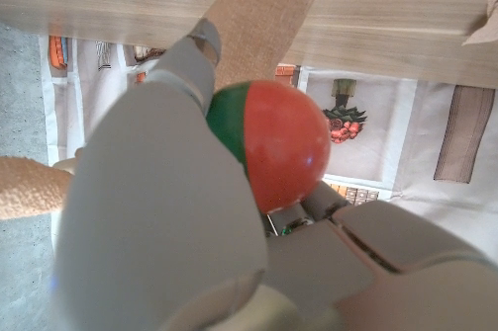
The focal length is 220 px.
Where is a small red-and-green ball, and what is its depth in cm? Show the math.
Location: (275, 138)
Edge pixels: (244, 82), (309, 191)
Size in the image = sqrt((309 - 244)^2 + (191 - 82)^2) = 127 px
Actual size ≈ 5.3 cm
Depth = focal length * actual size / size in the image = 220 * 5.3 / 127 = 9.2 cm
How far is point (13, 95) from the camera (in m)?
0.732
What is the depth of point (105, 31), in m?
0.517
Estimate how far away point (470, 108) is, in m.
0.364
